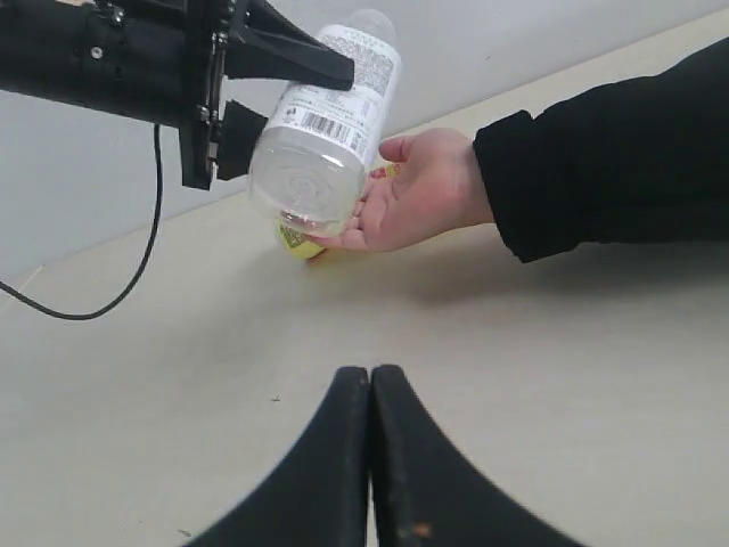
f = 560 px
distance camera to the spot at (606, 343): 34 centimeters
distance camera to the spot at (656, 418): 29 centimeters
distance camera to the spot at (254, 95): 72 centimeters
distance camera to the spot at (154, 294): 71 centimeters
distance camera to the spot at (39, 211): 94 centimeters
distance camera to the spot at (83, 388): 61 centimeters
